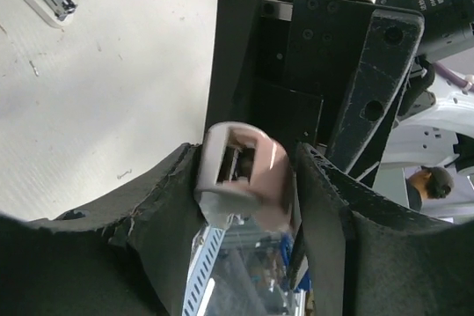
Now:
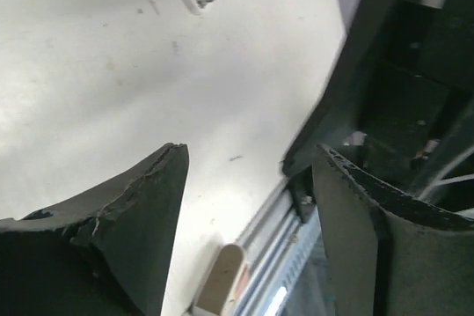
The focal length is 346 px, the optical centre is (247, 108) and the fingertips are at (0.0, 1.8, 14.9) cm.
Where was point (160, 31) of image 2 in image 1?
[9, 51]
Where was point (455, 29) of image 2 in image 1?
[309, 41]
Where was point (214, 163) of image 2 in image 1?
[98, 184]
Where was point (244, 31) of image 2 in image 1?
[117, 39]
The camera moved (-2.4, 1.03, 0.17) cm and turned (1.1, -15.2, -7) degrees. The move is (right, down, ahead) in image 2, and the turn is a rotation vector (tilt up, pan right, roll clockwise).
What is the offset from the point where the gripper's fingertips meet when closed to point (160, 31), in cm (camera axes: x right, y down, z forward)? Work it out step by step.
Match in image 1: (9, 51)
Lens distortion: small, but the point shifts too little to triangulate reliably
Depth by eye ≈ 28.2 cm
Right of the camera = (x - centre x) · depth / focal length = (160 - 247) · 28.2 / 346 = -7.1 cm
Down from the camera = (y - centre y) · depth / focal length = (31 - 108) · 28.2 / 346 = -6.3 cm
Offset = (right, down, depth) - fingertips = (-7.1, -6.3, 28.2) - (0.0, 1.8, 14.9) = (-7.1, -8.1, 13.3) cm
Would closing now pinch that exact spot? no
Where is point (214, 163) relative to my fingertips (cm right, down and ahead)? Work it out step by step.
Match in image 1: (98, 184)
Lens distortion: small
With the camera's turn undone = (98, 184) rotated by (-1.1, 15.2, 7) degrees = (189, 173)
Disparity in x = 189 - 214 = -25 px
Pixels from centre = 189 - 247 = -58 px
Depth = (focal length · move right - pixels from centre · move ahead) / disparity = (346 · (-2.4) - (-58) · 0.17) / (-25) = (-830.4 - (-9.86)) / (-25) = -820.54 / (-25) = 32.8 cm
Right of the camera = (x - centre x) · depth / focal length = (214 - 247) · 32.8 / 346 = -3.1 cm
Down from the camera = (y - centre y) · depth / focal length = (163 - 108) · 32.8 / 346 = 5.2 cm
Offset = (right, down, depth) - fingertips = (-3.1, 5.2, 32.8) - (0.0, 1.8, 14.9) = (-3.1, 3.4, 17.9) cm
Would closing now pinch that exact spot? no
